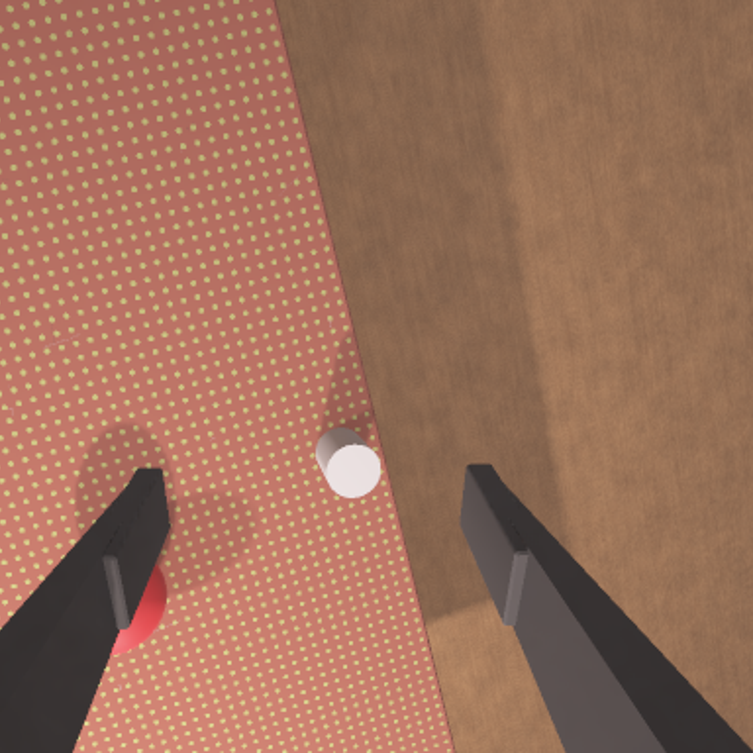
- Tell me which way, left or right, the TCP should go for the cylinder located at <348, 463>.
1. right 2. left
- 1. right
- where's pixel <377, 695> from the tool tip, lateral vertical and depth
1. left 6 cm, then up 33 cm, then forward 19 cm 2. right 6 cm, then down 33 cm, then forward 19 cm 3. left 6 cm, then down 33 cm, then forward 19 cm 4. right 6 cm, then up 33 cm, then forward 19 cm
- 2. right 6 cm, then down 33 cm, then forward 19 cm
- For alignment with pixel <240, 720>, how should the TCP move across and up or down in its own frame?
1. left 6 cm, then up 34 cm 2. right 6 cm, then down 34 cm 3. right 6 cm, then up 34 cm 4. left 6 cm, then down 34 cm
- 4. left 6 cm, then down 34 cm
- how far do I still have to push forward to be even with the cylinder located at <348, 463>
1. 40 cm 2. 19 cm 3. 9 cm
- 2. 19 cm
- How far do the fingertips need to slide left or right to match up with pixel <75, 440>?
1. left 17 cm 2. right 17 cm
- 1. left 17 cm
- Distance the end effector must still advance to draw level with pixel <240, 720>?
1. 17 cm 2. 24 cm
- 1. 17 cm
